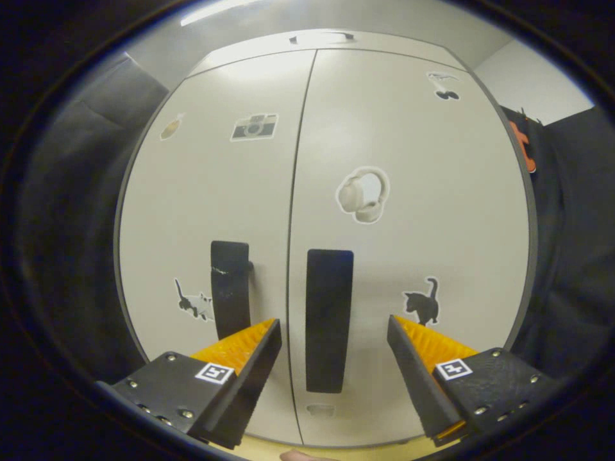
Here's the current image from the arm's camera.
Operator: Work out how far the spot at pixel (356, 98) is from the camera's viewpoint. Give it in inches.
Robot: 7.1 in.
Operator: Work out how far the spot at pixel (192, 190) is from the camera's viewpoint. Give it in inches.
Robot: 7.7 in.
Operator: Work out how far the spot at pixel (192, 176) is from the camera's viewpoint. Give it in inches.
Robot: 7.8 in.
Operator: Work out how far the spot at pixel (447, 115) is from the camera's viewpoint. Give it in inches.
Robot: 6.3 in.
